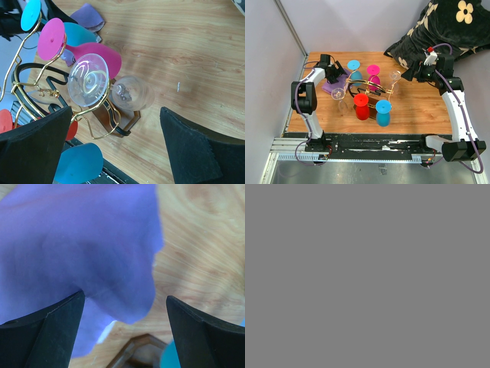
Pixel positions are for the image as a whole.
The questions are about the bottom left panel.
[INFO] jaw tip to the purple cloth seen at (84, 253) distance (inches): 2.2
